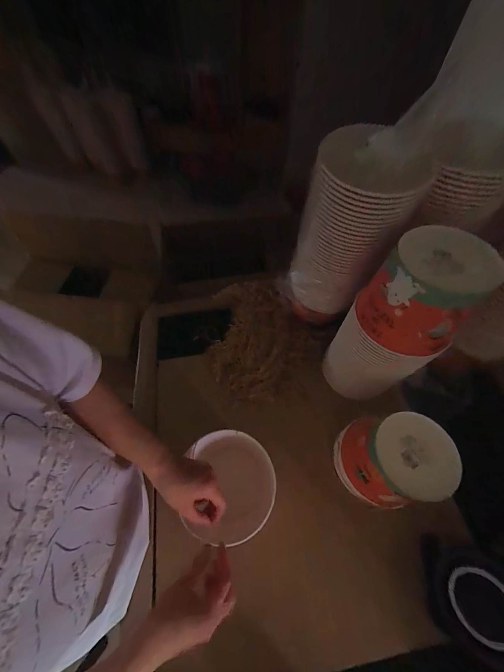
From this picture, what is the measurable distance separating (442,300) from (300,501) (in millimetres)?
482

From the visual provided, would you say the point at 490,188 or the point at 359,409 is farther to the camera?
the point at 359,409

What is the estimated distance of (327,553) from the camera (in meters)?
0.495

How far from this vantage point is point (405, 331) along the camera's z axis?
383mm

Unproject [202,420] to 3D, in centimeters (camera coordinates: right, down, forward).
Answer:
(-12.0, 20.5, 62.3)

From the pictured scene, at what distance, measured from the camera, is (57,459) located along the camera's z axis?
258 millimetres

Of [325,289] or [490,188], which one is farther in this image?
[325,289]

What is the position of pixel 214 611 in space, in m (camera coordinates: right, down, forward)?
(-0.045, 0.331, 0.309)

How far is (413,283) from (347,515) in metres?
0.476

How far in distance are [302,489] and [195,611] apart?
311mm

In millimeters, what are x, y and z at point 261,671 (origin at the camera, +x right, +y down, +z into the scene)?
(15, 533, 408)

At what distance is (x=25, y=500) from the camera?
22.5cm

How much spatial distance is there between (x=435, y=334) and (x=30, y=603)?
0.524m

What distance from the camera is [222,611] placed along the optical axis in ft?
1.018

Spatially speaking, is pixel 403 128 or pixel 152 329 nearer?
pixel 403 128

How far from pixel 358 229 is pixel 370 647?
25.98 inches

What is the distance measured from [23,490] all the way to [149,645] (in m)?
0.241

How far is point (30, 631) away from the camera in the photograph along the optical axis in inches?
8.30

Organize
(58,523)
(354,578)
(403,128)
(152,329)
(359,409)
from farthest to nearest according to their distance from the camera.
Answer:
(152,329), (359,409), (354,578), (403,128), (58,523)

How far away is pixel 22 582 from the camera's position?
21.3 cm

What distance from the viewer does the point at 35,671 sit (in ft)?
0.697

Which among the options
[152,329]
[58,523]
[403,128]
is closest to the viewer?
[58,523]

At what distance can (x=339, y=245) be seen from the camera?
42.1 cm
